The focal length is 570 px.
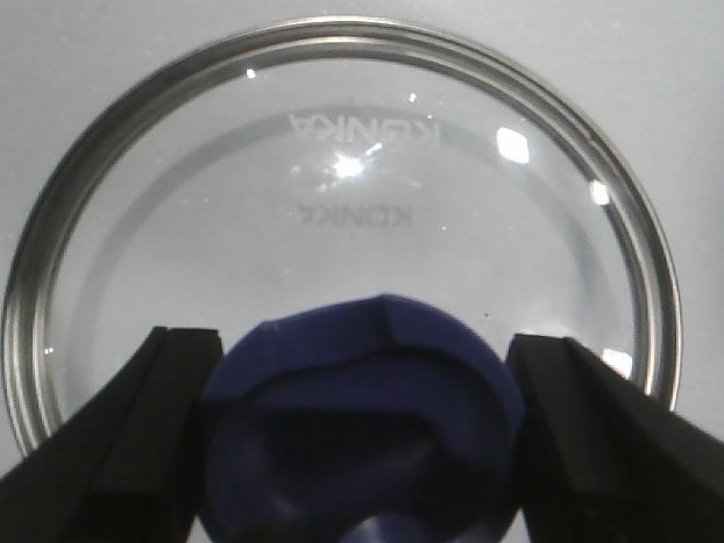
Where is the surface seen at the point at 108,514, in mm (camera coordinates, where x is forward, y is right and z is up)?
(75, -32, -31)

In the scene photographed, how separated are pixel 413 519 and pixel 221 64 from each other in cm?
12.5

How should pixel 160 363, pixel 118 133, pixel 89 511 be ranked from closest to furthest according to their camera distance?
pixel 89 511 < pixel 160 363 < pixel 118 133

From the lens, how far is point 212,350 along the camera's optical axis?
10.1 centimetres

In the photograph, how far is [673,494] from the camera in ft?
0.24

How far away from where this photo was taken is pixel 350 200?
169 millimetres

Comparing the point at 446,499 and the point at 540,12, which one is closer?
the point at 446,499

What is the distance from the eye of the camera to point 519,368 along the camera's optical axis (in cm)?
10.2

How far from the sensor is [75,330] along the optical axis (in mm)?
170

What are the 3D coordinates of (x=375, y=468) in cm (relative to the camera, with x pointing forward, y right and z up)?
(8.5, 0.2, -2.9)

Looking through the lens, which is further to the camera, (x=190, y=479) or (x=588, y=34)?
(x=588, y=34)

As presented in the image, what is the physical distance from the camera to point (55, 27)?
0.16 metres

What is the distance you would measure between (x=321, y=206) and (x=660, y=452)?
0.374 feet

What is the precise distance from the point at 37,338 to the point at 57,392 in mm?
25

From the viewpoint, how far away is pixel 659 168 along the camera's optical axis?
0.17 m

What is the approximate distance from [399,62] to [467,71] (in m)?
0.02

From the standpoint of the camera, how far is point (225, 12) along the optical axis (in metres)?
0.16

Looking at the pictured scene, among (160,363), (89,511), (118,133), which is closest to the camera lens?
(89,511)

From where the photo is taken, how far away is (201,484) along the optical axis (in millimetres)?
92

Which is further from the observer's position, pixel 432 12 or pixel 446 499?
pixel 432 12

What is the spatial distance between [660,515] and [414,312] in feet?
0.13

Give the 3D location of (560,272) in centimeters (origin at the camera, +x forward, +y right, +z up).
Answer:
(17.3, 6.0, 0.0)
